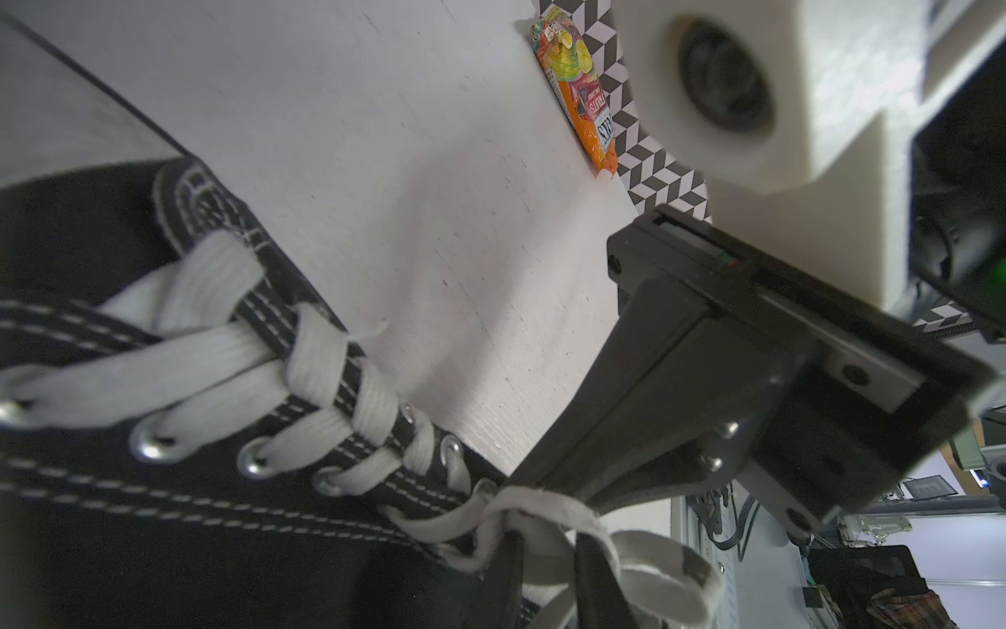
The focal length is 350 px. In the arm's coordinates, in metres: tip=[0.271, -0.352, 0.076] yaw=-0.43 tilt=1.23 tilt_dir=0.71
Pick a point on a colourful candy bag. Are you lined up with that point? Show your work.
Colourful candy bag: pixel (564, 57)
Where the gripper would land if it went straight down: (527, 531)
Gap right in the image ≈ 0.066 m
Gap up in the image ≈ 0.392 m
Image right, in the arm's axes = (cos(yaw), sin(yaw)) = (cos(-0.43), sin(-0.43)) = (0.909, -0.417)
Image up, in the arm's axes = (-sin(yaw), cos(yaw)) = (0.417, 0.909)
Move = gap right * image right + gap up * image up = 0.066 * (0.909, -0.417) + 0.392 * (0.417, 0.909) = (0.223, 0.329) m
Goal = tip + move = (0.271, -0.352) + (0.223, 0.329) = (0.494, -0.023) m
Length of the move = sqrt(0.223^2 + 0.329^2) = 0.397 m
Lined up (within 0.02 m)? 0.397 >= 0.02, so no
